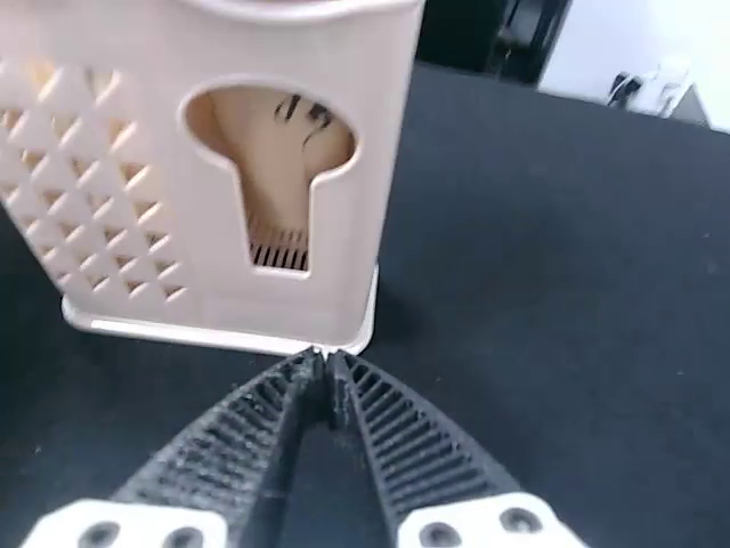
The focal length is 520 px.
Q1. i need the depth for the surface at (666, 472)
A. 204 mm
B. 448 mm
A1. A. 204 mm

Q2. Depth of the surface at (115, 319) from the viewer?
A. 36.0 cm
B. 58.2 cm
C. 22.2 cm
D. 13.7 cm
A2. C. 22.2 cm

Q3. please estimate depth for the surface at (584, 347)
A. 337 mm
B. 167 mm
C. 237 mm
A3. C. 237 mm

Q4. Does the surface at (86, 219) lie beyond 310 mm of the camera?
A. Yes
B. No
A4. B. No

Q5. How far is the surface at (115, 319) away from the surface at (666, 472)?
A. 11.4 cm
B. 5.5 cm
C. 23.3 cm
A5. C. 23.3 cm

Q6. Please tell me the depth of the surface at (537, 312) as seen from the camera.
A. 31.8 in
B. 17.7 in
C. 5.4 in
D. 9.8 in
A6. D. 9.8 in

